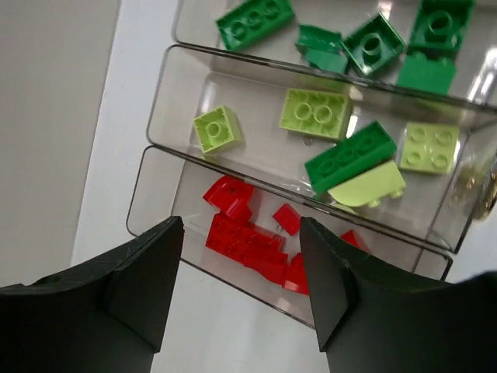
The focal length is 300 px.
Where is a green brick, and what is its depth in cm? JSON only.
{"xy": [368, 147], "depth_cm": 21.6}
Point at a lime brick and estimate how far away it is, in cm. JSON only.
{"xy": [430, 144], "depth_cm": 20.2}
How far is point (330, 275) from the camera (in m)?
0.093
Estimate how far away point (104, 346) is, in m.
0.073
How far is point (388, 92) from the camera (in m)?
0.179
